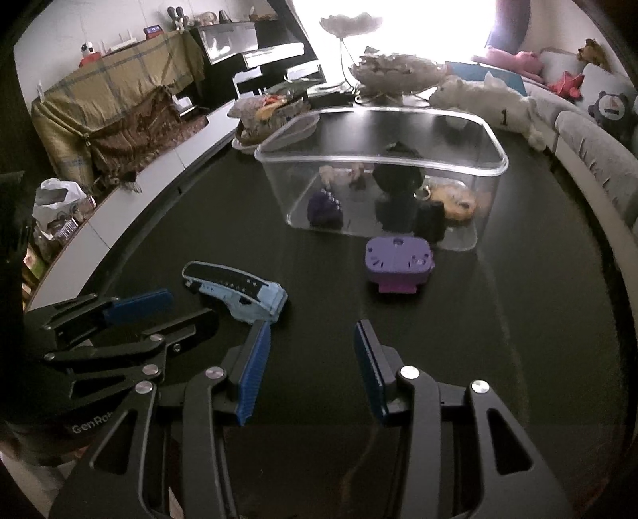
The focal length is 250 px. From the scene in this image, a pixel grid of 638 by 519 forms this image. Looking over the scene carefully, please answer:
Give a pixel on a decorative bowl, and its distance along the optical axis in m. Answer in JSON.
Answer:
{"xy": [398, 72], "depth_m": 0.423}

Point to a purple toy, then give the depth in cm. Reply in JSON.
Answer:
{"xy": [398, 262], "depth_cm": 18.4}

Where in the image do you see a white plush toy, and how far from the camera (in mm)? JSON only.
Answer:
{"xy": [486, 100], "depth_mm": 341}

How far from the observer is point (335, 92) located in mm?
574

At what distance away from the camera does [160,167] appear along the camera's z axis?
1.089 meters

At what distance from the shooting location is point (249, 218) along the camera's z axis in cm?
31.6

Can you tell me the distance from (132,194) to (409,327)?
133.0 cm

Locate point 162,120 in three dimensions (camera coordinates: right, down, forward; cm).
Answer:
(-98.4, -91.8, 119.1)

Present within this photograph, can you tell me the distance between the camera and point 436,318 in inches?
6.83

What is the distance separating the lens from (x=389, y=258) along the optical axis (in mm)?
189

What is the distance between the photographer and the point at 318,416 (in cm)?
14.7

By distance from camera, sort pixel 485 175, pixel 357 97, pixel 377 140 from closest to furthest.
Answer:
pixel 485 175
pixel 377 140
pixel 357 97

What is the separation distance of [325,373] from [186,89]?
2045 mm

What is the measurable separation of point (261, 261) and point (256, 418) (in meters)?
0.157

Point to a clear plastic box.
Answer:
(382, 159)

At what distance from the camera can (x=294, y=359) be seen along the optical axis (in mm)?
181

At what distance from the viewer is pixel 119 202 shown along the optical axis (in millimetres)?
912

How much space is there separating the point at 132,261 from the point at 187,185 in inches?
52.61

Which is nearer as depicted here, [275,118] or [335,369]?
[335,369]

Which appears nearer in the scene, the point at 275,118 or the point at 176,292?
the point at 176,292

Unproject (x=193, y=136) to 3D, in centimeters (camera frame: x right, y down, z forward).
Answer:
(-72.7, -75.8, 124.1)
